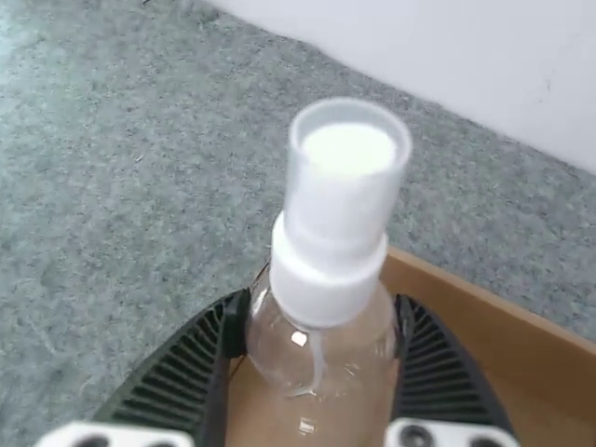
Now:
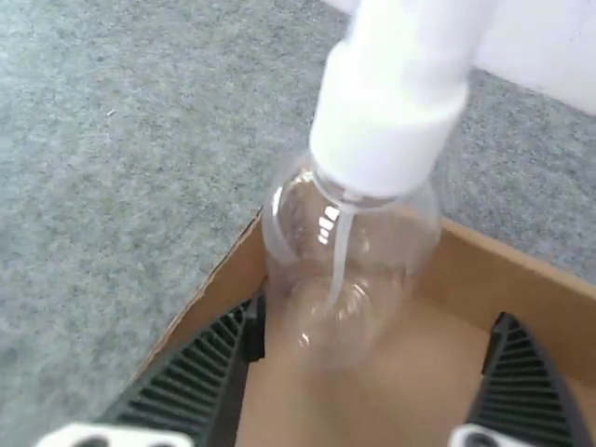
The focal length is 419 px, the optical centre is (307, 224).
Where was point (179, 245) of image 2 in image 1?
[200, 279]
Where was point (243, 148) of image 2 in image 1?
[255, 192]
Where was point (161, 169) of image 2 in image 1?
[184, 210]
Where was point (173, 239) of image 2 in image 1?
[195, 274]
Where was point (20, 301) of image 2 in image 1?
[65, 327]
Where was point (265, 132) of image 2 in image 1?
[274, 177]
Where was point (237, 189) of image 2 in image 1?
[249, 229]
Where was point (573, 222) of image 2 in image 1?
[542, 258]
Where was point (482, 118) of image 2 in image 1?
[465, 164]
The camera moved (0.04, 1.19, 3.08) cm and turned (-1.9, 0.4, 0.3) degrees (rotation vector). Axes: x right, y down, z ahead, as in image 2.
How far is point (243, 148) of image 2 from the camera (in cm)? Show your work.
In image 1: (255, 192)
Lens distortion: small
Without the rotation = (255, 192) rotated by (1.9, -0.4, -0.3) degrees = (252, 178)
Shift in y = 178 − 148 = 30 px
Pixels from centre = 178 − 224 = -46 px
Depth = (focal length × move down − pixels from centre × move ahead) / shift = (419 × 1.19 − (-46) × 3.08) / 30 = (498.61 − (-141.68)) / 30 = 640.29 / 30 = 21.3 cm
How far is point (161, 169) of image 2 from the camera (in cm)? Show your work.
In image 1: (184, 210)
Lens distortion: small
Without the rotation = (184, 210) rotated by (1.9, -0.4, -0.3) degrees = (181, 197)
Shift in y = 197 − 169 = 28 px
Pixels from centre = 197 − 224 = -27 px
Depth = (focal length × move down − pixels from centre × move ahead) / shift = (419 × 1.19 − (-27) × 3.08) / 28 = (498.61 − (-83.16)) / 28 = 581.77 / 28 = 20.8 cm
